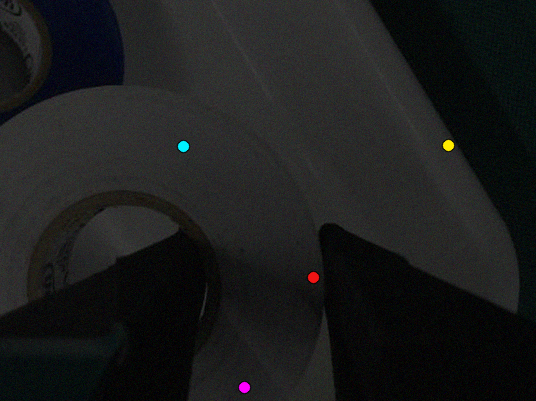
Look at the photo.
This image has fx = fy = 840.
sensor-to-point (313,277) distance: 13.5cm.
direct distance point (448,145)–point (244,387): 9.5cm.
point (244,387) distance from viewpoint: 13.8cm.
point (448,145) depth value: 20.7cm.
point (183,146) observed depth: 13.3cm.
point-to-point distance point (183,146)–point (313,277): 3.0cm.
